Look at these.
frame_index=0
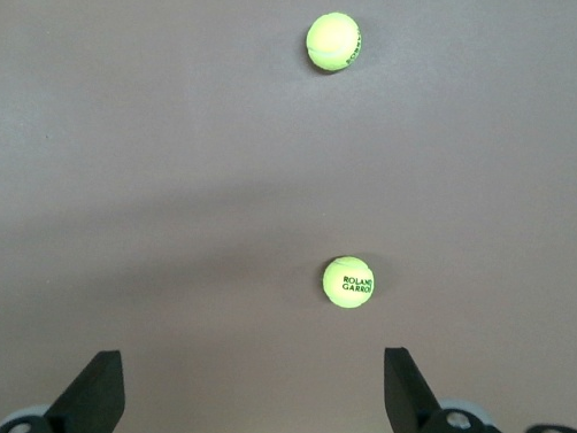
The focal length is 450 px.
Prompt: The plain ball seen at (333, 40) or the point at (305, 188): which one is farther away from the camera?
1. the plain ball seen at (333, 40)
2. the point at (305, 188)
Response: 2

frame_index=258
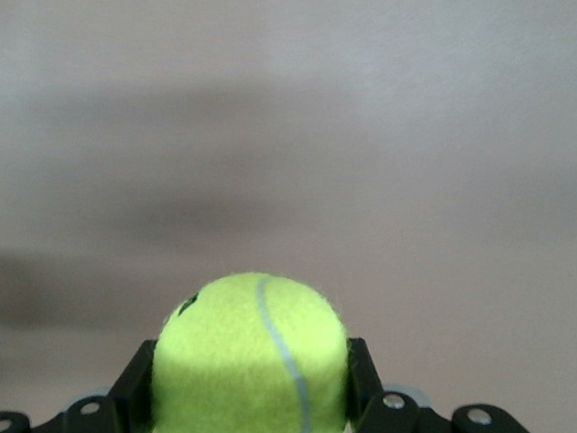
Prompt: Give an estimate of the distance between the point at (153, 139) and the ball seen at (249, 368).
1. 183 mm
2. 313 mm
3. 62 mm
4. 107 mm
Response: 2

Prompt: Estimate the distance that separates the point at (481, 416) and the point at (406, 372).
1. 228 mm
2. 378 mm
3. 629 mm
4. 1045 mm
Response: 2

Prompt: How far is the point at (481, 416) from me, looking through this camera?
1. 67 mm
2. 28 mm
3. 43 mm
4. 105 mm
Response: 4

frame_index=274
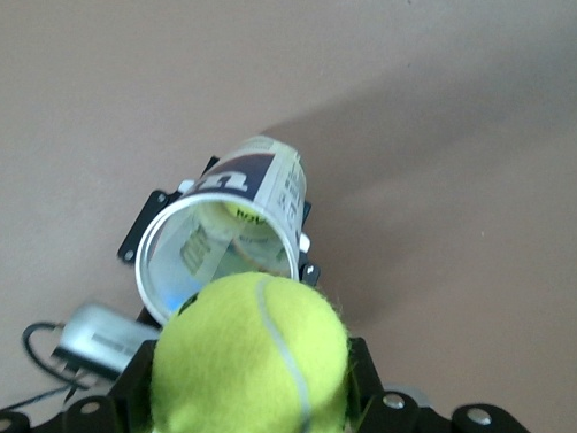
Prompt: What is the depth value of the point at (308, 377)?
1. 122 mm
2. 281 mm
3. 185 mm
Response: 1

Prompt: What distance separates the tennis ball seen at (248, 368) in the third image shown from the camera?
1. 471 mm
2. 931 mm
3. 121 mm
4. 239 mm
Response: 3

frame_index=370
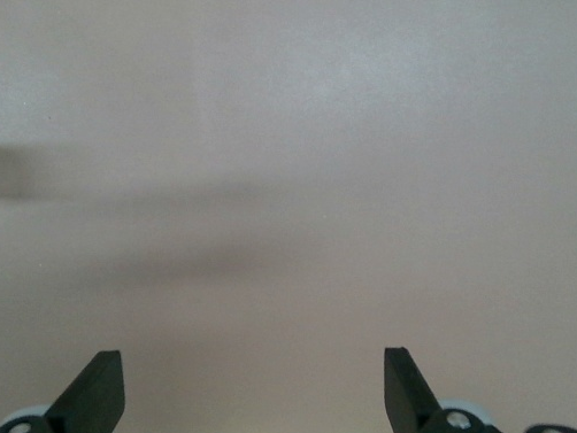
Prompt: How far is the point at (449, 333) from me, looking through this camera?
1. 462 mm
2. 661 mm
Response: 2

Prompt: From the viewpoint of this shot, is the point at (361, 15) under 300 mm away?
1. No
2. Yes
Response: 1

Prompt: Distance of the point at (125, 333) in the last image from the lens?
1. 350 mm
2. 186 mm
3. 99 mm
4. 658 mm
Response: 4

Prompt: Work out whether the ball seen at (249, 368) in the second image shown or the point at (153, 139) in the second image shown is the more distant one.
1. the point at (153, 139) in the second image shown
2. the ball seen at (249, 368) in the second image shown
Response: 1

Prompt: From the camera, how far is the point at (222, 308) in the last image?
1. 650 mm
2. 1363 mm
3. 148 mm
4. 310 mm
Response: 1

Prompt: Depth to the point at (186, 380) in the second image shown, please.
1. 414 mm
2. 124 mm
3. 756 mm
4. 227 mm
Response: 2

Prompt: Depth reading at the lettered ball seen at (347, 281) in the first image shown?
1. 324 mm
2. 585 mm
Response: 2

